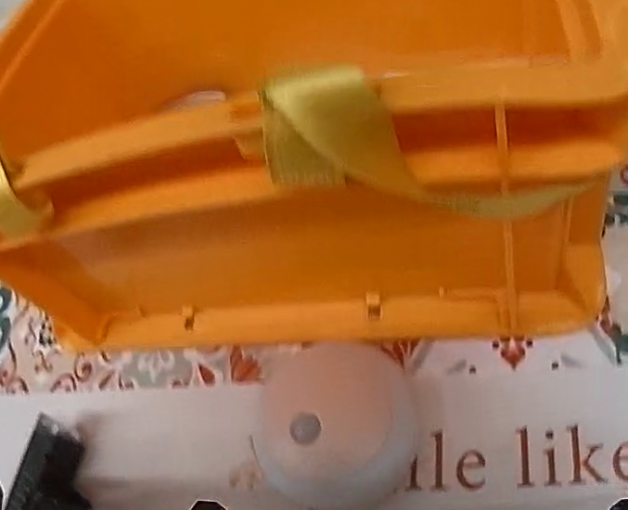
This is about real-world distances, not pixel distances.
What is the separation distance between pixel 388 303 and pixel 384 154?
0.122 metres

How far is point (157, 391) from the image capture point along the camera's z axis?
0.943 feet

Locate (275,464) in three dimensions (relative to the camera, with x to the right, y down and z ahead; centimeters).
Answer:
(-1.7, 8.2, 21.6)

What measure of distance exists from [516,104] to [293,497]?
6.65 inches

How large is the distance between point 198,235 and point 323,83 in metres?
0.108

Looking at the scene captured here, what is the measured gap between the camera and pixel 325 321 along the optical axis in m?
0.256

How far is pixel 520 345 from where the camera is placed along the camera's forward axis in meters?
0.236

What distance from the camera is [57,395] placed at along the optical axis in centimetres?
31.2

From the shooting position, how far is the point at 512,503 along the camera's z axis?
0.202 m

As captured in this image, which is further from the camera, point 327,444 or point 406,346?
point 406,346

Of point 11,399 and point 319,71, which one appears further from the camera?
point 11,399

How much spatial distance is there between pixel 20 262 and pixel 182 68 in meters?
0.166

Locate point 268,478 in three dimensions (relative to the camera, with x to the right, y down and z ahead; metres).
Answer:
(-0.021, 0.090, 0.220)

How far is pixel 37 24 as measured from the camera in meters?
0.289

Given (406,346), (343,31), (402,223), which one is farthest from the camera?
(343,31)

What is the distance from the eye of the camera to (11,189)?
17.1 cm

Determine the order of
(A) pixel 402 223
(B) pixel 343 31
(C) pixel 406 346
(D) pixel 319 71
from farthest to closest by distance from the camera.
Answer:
1. (B) pixel 343 31
2. (C) pixel 406 346
3. (A) pixel 402 223
4. (D) pixel 319 71

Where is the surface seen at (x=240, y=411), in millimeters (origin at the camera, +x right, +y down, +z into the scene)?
(-36, 73, 265)

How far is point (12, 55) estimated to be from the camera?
10.74 inches

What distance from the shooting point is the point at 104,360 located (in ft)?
1.023

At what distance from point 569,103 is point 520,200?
37mm

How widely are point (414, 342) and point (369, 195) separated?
9.5 cm

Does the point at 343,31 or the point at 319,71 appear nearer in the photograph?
the point at 319,71
